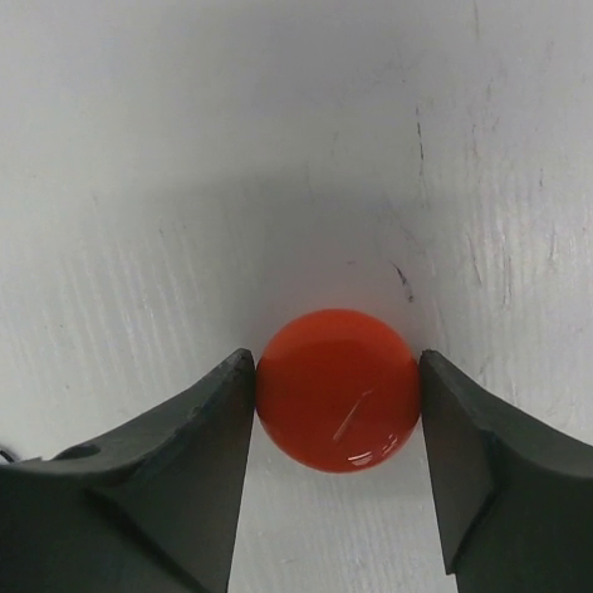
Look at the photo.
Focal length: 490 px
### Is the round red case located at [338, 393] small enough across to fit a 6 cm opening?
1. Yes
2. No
1

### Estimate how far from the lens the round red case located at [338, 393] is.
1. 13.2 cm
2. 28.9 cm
1

